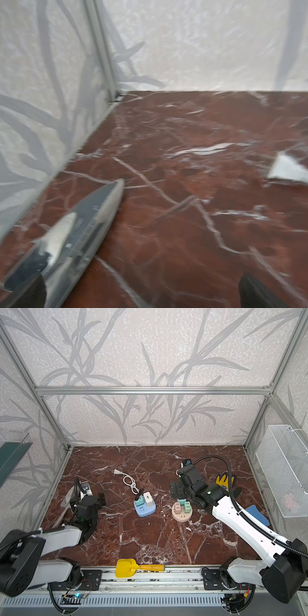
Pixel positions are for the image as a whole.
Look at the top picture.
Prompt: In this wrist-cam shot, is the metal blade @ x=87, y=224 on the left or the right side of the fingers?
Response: Left

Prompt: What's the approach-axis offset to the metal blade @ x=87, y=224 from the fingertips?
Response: 116 mm

